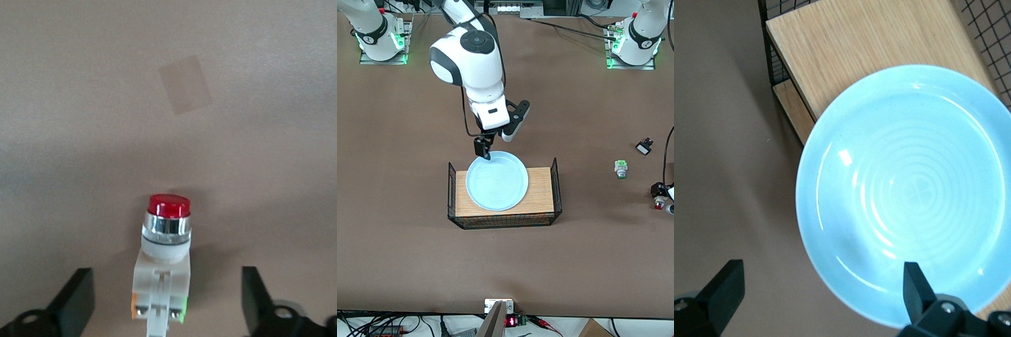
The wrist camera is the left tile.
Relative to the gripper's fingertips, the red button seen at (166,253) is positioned 2 mm left, 13 mm up and 3 mm forward.
